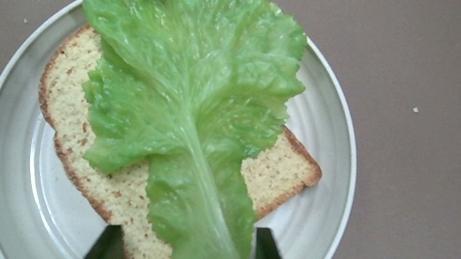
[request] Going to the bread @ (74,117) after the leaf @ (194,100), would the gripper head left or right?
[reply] left
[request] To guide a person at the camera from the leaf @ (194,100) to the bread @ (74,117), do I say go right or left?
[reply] left
